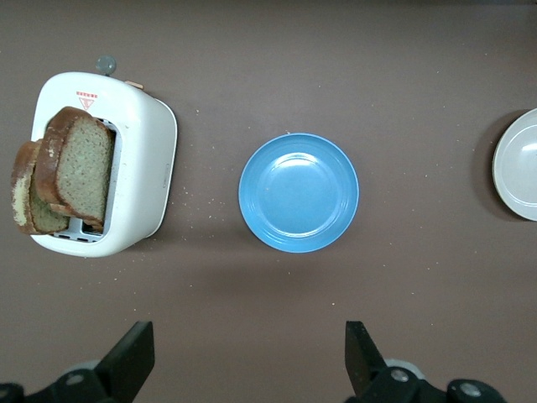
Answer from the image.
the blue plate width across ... 20 centimetres
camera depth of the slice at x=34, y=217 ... 33 centimetres
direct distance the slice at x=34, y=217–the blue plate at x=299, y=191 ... 37 centimetres
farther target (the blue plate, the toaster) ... The blue plate
